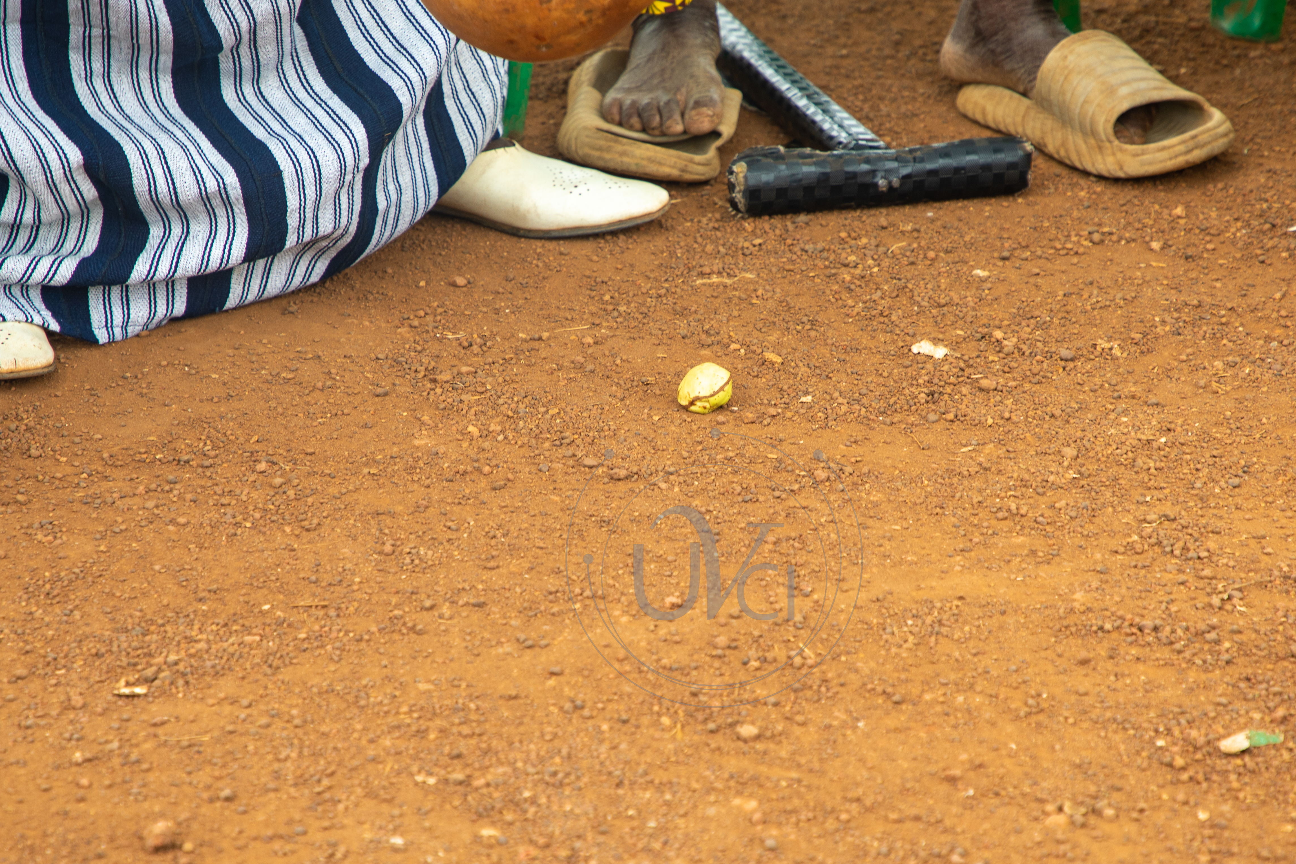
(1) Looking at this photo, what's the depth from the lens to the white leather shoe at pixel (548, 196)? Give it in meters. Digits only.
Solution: 1.75
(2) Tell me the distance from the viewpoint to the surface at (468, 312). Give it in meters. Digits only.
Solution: 1.63
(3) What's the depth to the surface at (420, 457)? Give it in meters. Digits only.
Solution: 1.42
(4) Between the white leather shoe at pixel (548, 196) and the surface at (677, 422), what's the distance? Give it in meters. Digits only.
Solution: 0.38
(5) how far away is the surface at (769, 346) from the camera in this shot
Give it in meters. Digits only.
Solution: 1.58
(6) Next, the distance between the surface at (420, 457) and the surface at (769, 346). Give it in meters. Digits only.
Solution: 0.34
